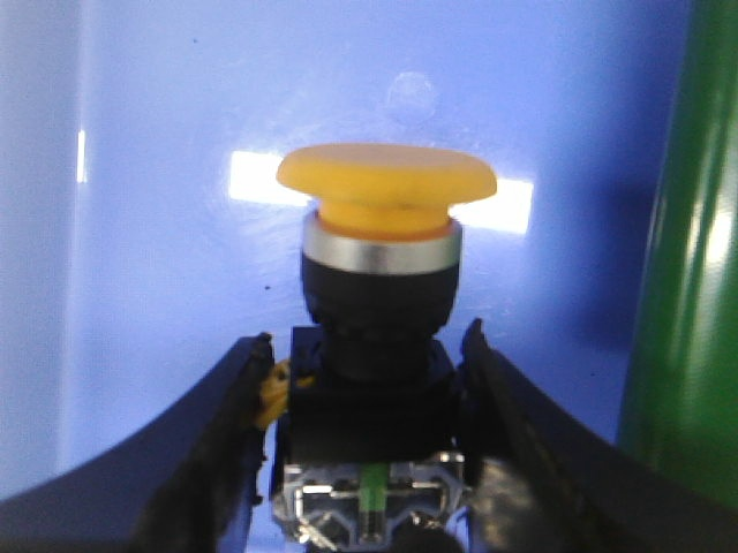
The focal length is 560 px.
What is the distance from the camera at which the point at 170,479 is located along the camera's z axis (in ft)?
0.227

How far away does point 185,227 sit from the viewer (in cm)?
19.7

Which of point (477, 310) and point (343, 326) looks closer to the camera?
point (343, 326)

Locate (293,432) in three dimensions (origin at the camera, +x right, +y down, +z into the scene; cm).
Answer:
(-1.4, 3.3, 10.3)

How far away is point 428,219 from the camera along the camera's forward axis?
0.101 m

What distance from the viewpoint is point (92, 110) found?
0.630ft

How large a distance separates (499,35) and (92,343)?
175 mm

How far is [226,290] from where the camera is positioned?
19.8 cm

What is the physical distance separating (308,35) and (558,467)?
0.520 feet

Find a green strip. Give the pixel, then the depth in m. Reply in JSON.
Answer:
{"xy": [692, 289], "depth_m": 0.128}

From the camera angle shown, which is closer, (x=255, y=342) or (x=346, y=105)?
(x=255, y=342)

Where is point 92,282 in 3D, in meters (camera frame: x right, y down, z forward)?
(-0.097, 0.011, 0.198)

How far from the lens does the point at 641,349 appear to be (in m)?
0.137

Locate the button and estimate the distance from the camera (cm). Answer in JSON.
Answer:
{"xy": [386, 186], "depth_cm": 9.3}

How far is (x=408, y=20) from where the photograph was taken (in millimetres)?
188

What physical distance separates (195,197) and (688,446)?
0.161 metres

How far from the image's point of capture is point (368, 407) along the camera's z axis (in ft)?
0.340

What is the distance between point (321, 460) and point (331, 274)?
3.4 cm
